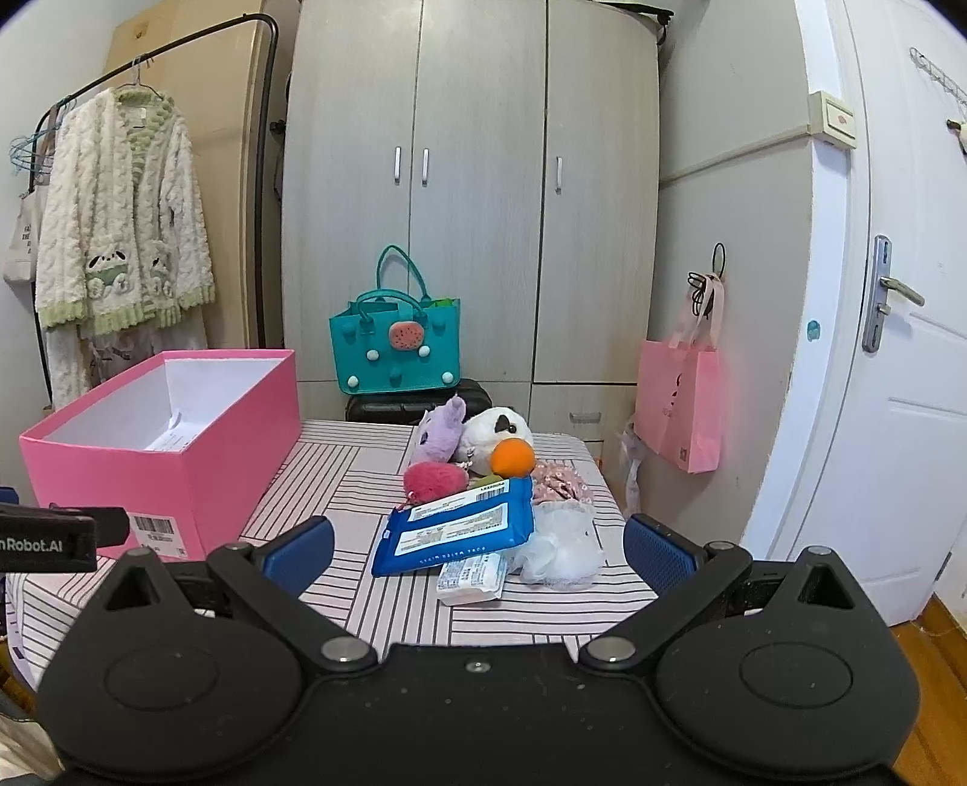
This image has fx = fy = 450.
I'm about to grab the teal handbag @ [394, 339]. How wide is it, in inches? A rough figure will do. The real-world width of the teal handbag @ [394, 339] is close to 12 in.
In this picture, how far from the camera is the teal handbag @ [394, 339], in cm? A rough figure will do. Seen from the camera, the teal handbag @ [394, 339] lies at a depth of 100 cm.
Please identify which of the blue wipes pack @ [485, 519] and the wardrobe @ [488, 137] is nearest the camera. Between the blue wipes pack @ [485, 519] and the wardrobe @ [488, 137], the one that comes first in depth is the blue wipes pack.
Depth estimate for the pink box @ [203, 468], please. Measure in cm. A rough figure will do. The depth of the pink box @ [203, 468] is 29 cm.
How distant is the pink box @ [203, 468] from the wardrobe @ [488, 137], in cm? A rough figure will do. The distance of the wardrobe @ [488, 137] from the pink box @ [203, 468] is about 110 cm.
